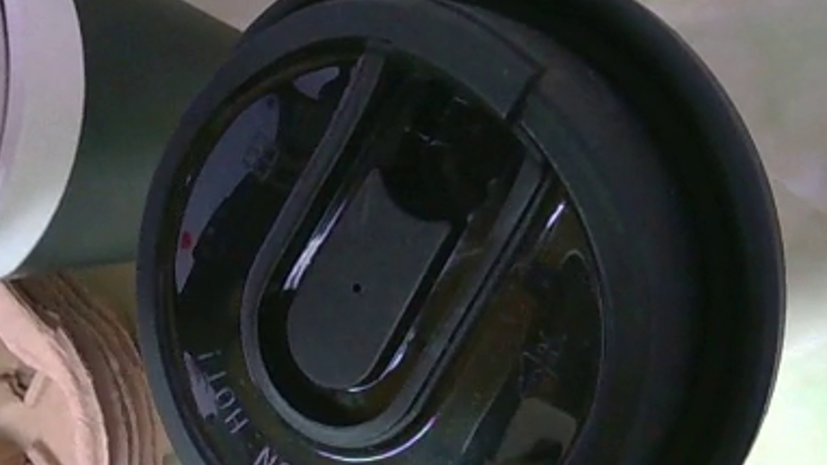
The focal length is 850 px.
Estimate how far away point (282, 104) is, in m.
0.111
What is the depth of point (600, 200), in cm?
8.9
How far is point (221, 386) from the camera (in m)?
0.118
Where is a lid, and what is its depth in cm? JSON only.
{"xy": [425, 267], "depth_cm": 10.1}
